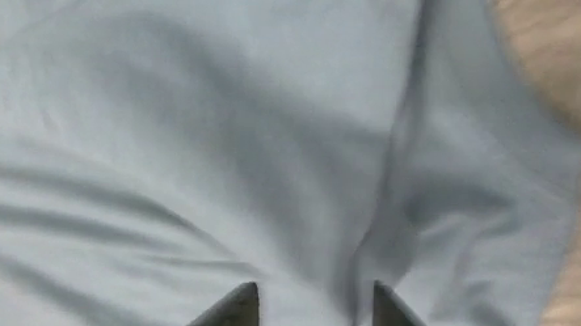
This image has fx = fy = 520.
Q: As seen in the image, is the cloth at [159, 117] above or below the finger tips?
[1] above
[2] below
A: 1
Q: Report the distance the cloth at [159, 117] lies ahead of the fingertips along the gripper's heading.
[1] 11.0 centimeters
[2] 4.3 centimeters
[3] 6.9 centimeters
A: 1
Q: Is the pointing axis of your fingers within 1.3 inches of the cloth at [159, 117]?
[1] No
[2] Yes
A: 1
